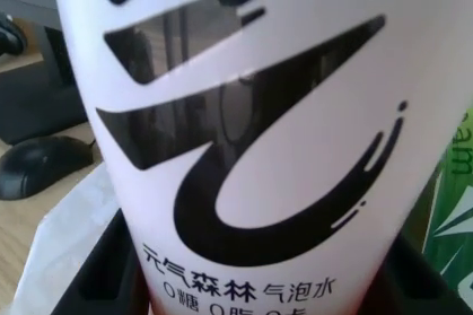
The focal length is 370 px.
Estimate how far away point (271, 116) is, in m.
0.05
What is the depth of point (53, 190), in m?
0.31
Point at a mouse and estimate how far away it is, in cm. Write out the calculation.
Position in the image: (43, 158)
Opposite edges: (25, 140), (49, 185)
Size in pixels = sqrt((49 - 25)^2 + (185 - 140)^2) = 51 px
True size: about 4.5 cm
Distance from the camera = focal length * true size / size in pixels = 370 * 4.5 / 51 = 32.6 cm
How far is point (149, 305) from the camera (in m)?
0.10
